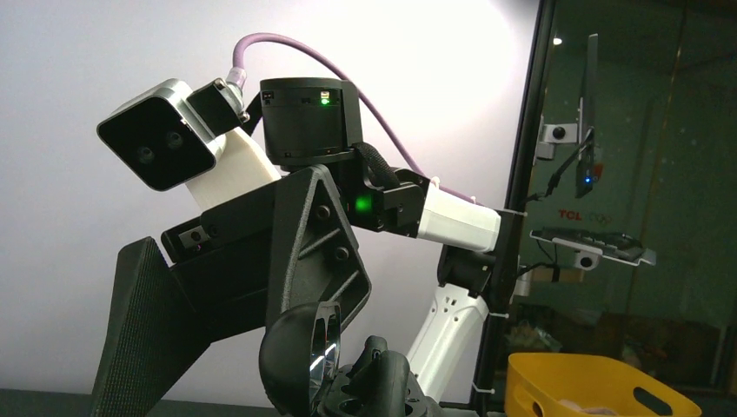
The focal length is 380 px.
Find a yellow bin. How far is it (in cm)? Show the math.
Position in the image: (594, 381)
Opposite edges: (507, 385), (665, 385)
Span in pixels = 665 - 507 = 158 px
Real span ~ 32.4 cm
Depth = focal length * real span / span in pixels = 380 * 32.4 / 158 = 77.9 cm
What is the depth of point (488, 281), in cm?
49.0
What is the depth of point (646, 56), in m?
2.618
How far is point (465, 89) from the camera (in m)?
0.713
